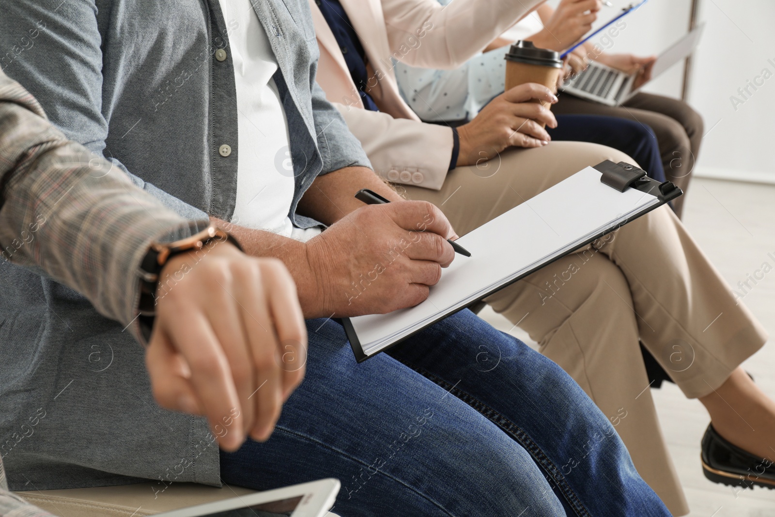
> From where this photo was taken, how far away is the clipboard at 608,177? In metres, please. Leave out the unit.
0.821
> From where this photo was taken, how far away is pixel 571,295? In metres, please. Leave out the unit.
1.009
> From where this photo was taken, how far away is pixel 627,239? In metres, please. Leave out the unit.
0.992
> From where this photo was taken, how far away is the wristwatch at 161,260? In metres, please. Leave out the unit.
0.492
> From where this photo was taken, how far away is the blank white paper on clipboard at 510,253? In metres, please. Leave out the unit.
0.760
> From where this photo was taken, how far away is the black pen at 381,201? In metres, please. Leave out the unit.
0.844
